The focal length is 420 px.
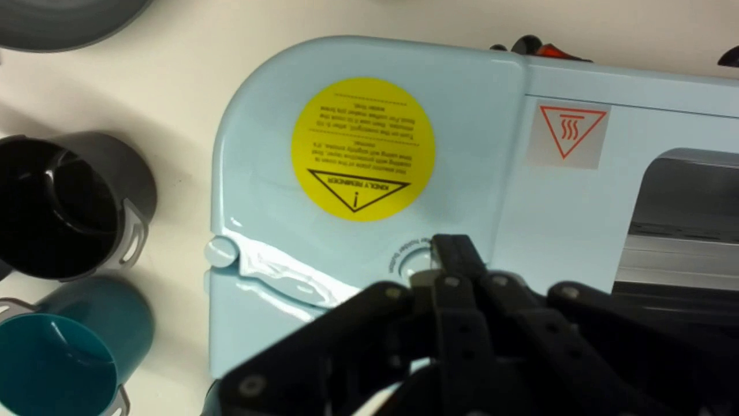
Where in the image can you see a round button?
(417, 262)

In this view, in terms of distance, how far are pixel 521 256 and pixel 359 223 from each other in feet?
0.270

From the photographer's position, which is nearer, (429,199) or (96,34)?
(429,199)

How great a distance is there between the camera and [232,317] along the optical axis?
0.212 meters

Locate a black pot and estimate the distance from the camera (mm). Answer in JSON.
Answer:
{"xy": [130, 167], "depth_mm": 361}

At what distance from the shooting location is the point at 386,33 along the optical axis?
37.2 cm

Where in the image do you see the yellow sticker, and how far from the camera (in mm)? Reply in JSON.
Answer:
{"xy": [364, 144], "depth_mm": 191}

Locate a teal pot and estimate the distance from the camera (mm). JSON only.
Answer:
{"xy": [124, 318], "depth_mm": 406}

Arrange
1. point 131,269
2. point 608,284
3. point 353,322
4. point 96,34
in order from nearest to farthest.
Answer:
point 353,322
point 608,284
point 96,34
point 131,269

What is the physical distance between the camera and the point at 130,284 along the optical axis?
434 mm

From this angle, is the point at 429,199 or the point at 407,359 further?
the point at 429,199

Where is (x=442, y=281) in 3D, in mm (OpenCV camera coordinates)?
(22, 22, 128)

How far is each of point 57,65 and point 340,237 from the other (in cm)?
34.2

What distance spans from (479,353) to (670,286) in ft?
0.712

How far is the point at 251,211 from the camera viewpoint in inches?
7.80

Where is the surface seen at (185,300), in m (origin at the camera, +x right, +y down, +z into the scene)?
(-0.193, 0.094, 0.440)

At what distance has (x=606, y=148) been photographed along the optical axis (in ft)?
0.654

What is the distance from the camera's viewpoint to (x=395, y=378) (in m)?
0.120

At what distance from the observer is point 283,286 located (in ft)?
0.682

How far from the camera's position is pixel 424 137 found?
0.191 meters

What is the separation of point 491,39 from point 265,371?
14.36 inches
